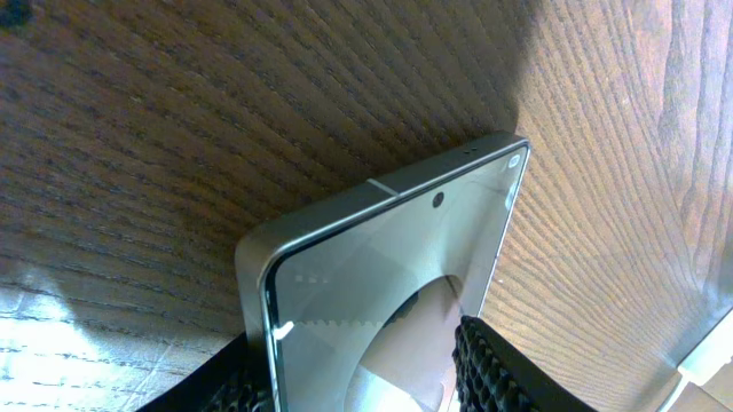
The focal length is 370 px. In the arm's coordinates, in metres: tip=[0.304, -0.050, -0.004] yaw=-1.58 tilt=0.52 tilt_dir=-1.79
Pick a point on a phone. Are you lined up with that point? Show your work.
Phone: at (364, 270)
Going straight down, the gripper lands at: (365, 337)
Gap right in the picture ≈ -0.003 m
Gap up in the picture ≈ 0.028 m
Picture right, in the arm's axes = (cos(yaw), sin(yaw)) = (cos(-1.58), sin(-1.58)) = (-0.009, -1.000)
Picture up, in the arm's axes = (-sin(yaw), cos(yaw)) = (1.000, -0.009)
Move = gap right · picture right + gap up · picture up = -0.003 · (-0.009, -1.000) + 0.028 · (1.000, -0.009) = (0.028, 0.003) m
New position = tip + move = (0.304, -0.050) + (0.028, 0.003) = (0.332, -0.047) m
Distance to move = √(0.028² + 0.003²) = 0.028 m
Lined up (within 0.02 m)? 0.028 ≥ 0.02, so no
